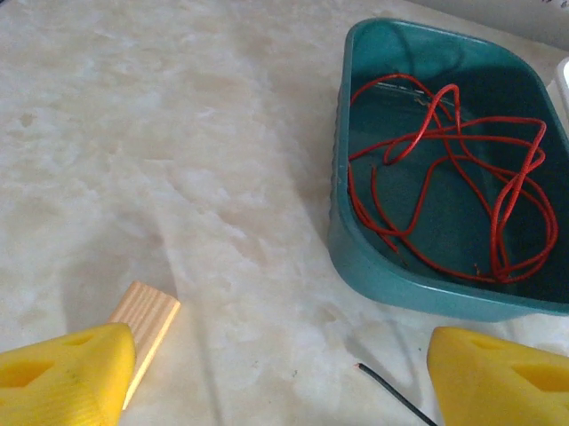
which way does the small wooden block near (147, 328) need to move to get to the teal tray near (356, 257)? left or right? right
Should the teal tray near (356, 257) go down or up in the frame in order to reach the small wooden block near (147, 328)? down
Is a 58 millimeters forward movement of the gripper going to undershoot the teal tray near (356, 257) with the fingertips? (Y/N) Y
